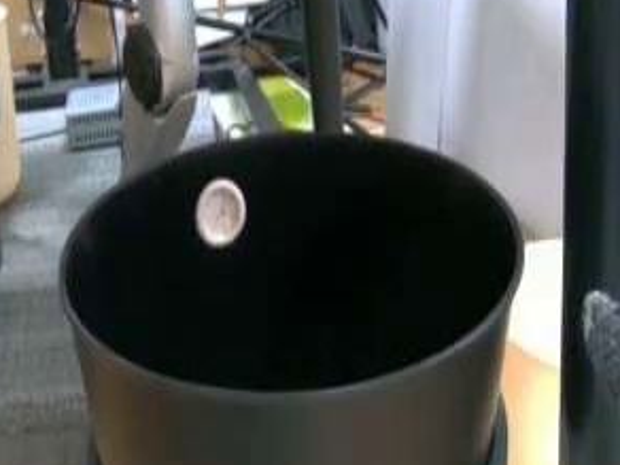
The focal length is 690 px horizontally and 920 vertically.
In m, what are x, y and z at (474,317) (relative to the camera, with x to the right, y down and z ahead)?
(0.087, 0.035, 0.386)

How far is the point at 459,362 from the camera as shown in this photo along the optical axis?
10.80 inches

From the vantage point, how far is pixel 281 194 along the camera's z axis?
45.4 centimetres

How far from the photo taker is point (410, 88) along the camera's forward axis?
1282mm

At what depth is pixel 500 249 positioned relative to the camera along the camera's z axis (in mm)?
361

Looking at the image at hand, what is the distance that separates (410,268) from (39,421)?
2.188 ft

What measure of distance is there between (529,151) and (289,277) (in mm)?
652

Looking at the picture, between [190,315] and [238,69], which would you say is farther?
[238,69]

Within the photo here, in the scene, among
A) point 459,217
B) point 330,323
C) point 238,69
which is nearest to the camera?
point 459,217

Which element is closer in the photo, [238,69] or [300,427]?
[300,427]

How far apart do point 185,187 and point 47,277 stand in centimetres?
79.4

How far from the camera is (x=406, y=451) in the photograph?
0.899ft

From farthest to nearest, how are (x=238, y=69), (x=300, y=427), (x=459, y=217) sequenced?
1. (x=238, y=69)
2. (x=459, y=217)
3. (x=300, y=427)

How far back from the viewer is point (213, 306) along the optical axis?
17.93 inches

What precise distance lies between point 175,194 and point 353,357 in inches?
5.69

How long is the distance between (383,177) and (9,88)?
108.8 cm

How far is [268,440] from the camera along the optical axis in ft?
0.842

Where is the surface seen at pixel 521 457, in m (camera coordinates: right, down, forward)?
(0.226, 0.184, 0.775)

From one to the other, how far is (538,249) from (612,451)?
57.3 cm

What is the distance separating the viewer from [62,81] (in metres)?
1.783

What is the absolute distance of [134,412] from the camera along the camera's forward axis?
27.4 centimetres

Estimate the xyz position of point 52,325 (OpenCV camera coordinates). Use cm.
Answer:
(-40.3, 10.8, 102.6)

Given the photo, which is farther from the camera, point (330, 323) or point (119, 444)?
point (330, 323)
